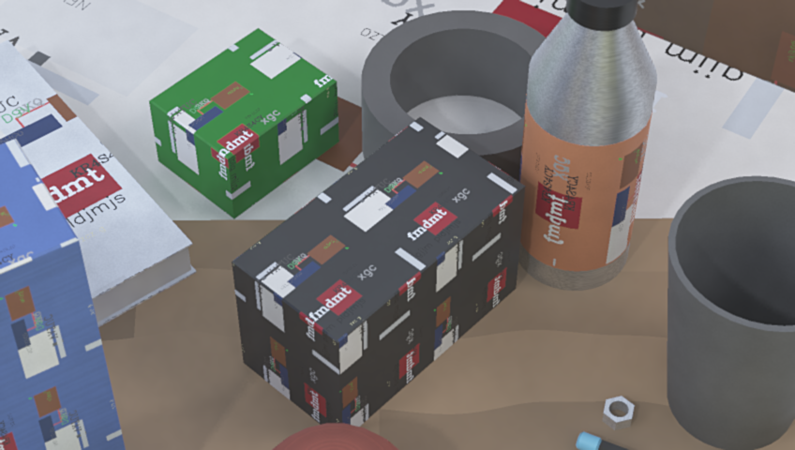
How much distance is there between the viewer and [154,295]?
0.789 metres

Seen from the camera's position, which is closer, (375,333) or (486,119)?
(375,333)

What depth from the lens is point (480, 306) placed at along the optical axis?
0.771 m

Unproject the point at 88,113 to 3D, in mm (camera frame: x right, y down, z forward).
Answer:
(-165, -59, 874)

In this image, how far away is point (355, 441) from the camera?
0.658 metres

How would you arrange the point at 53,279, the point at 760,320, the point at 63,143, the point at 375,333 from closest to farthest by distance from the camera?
the point at 53,279 → the point at 375,333 → the point at 760,320 → the point at 63,143

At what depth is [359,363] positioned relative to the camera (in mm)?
704

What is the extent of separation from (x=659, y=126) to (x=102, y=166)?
29.2 cm

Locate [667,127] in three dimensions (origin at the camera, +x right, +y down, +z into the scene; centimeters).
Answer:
(14.3, -5.1, 86.8)

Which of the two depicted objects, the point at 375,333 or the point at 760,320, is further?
the point at 760,320

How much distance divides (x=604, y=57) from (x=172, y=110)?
23.3 centimetres

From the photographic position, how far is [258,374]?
0.758 m

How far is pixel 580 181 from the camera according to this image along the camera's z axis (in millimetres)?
734

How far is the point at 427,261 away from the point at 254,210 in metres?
0.151

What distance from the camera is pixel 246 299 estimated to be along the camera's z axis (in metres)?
0.719

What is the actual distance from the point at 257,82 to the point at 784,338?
30.8cm

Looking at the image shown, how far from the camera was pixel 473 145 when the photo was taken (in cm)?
78.9

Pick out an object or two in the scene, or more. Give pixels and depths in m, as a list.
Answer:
- bottle (585,144): 0.716 m
- box (246,122): 0.806 m
